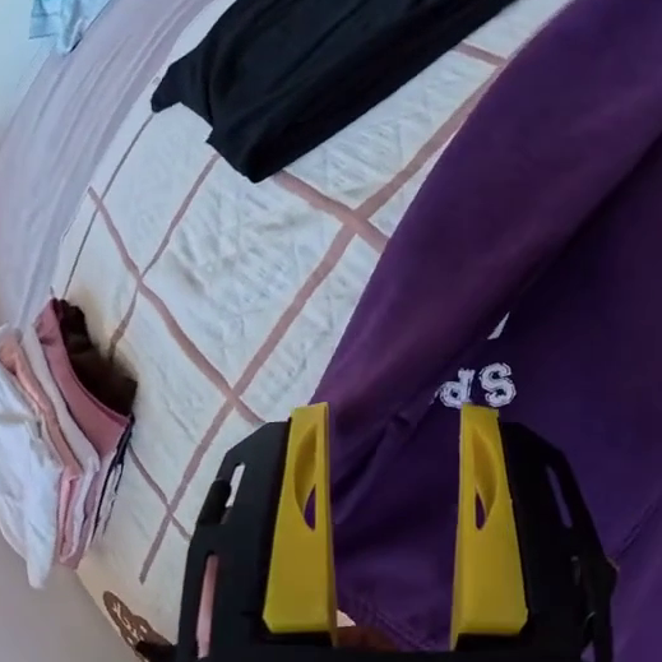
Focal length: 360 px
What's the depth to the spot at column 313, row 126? 25.5 cm
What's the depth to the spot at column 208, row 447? 30.2 cm
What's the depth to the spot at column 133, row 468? 37.1 cm
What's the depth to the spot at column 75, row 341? 38.6 cm
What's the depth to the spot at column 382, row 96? 24.4 cm
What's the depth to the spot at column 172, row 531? 33.4 cm
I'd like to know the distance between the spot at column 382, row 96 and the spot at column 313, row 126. 5.5 cm
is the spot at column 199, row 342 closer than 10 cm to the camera no
